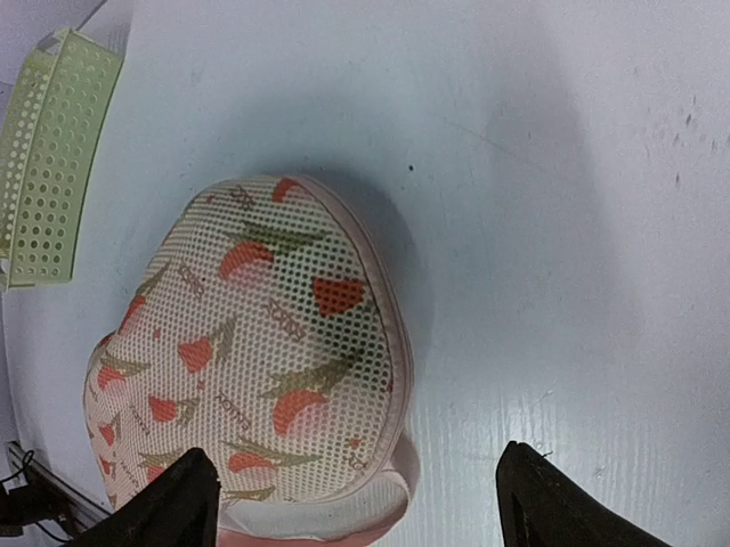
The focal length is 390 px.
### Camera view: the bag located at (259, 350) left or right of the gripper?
From what I can see, left.

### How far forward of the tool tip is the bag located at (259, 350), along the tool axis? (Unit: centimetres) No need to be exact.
I'd say 7 cm.

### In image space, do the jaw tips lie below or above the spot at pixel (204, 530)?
In the picture, the jaw tips are above the spot at pixel (204, 530).

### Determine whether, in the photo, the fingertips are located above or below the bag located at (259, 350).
In the photo, the fingertips are below the bag located at (259, 350).

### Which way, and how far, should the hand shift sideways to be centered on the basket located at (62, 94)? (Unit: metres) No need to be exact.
My estimate is 0.30 m to the left.

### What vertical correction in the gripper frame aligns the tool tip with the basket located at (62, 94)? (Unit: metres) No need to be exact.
Shift 0.13 m up.

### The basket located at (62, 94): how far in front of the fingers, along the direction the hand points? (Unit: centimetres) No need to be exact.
Something like 28 cm.

